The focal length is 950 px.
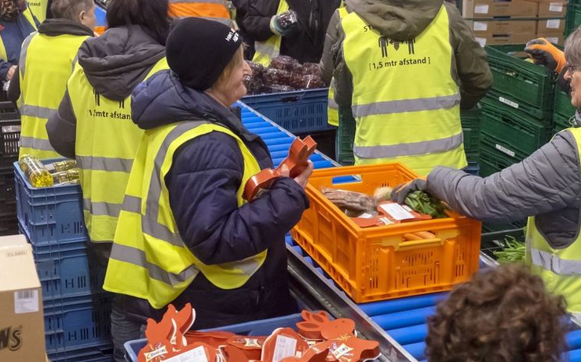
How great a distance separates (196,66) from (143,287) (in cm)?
85

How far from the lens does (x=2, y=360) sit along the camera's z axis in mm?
2709

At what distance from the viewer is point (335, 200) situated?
333 centimetres

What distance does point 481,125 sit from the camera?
630 centimetres

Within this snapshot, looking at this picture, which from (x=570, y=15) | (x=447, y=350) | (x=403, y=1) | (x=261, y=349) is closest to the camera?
(x=447, y=350)

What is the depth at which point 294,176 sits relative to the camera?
3.11 metres

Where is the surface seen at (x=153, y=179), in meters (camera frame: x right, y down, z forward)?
(-0.45, -0.01, 3.11)

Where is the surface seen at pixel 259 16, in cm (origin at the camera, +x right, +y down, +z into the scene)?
(-22, -115, 666)

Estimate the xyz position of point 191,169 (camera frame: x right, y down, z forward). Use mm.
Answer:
(-302, -35, 2921)

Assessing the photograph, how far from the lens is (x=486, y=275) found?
1.70 metres

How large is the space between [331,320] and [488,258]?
851 mm

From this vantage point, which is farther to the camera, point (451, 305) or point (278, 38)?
point (278, 38)

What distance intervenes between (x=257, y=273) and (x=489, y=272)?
58.3 inches

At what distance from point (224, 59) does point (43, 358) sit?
107 cm

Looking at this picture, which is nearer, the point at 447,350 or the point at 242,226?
the point at 447,350

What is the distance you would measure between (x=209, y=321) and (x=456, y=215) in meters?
0.90

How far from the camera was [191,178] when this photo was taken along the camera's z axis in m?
2.91

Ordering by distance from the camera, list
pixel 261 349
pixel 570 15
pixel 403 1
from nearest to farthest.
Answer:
1. pixel 261 349
2. pixel 403 1
3. pixel 570 15

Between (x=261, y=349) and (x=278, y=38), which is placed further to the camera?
(x=278, y=38)

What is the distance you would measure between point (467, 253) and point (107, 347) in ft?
6.84

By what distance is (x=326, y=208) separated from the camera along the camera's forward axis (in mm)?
3270

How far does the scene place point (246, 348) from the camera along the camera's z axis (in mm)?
2786

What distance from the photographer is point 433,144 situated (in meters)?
4.54
